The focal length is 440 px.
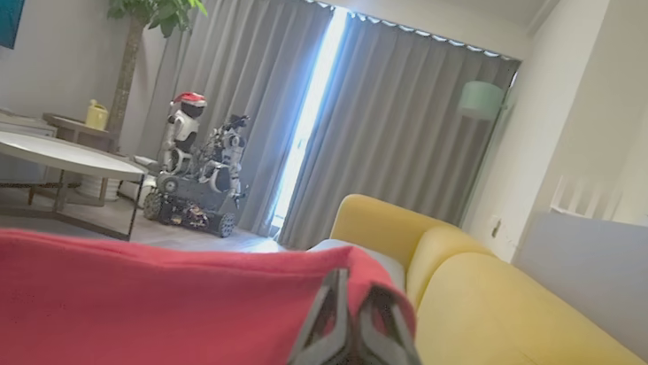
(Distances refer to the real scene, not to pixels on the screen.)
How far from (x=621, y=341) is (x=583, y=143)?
3.624 feet

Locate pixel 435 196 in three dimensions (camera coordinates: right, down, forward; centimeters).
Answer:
(94.8, 11.6, 369.6)

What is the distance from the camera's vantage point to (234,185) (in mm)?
3607

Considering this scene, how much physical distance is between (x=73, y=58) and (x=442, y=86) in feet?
8.990

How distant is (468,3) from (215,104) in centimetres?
227.0

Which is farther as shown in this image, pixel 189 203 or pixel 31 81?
pixel 189 203

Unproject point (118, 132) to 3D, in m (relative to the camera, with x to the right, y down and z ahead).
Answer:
(-1.558, -0.369, 3.484)

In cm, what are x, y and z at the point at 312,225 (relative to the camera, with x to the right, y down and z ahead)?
(-9.6, 38.2, 386.8)

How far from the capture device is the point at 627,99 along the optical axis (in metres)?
1.671

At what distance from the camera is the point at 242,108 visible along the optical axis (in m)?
3.993

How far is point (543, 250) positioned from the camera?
57.33 inches

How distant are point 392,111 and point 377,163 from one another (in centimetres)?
45.3

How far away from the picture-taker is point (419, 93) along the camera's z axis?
375.9 cm

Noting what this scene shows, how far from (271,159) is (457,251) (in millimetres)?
2532

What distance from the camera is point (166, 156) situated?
12.288 feet

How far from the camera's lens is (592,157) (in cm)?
167.9

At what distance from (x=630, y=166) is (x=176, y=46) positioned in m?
3.616

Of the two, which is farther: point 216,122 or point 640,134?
point 216,122

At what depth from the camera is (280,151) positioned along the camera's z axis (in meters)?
3.928

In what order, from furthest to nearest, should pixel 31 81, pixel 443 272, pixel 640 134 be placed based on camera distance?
1. pixel 31 81
2. pixel 640 134
3. pixel 443 272

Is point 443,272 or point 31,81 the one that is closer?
point 443,272

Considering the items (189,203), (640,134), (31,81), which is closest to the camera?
(640,134)

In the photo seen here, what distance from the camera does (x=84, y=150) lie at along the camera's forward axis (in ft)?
8.490
